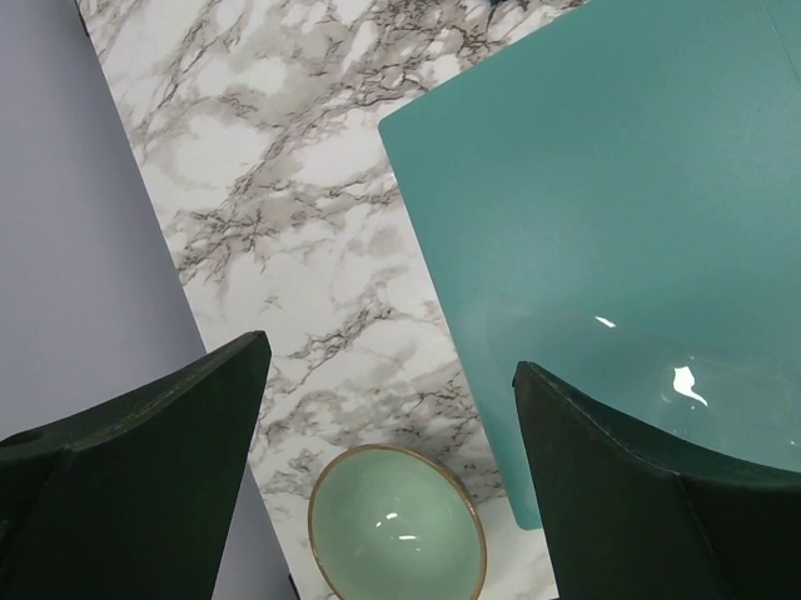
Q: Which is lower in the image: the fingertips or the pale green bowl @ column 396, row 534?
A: The pale green bowl @ column 396, row 534.
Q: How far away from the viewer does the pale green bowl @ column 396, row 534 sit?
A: 0.34 metres.
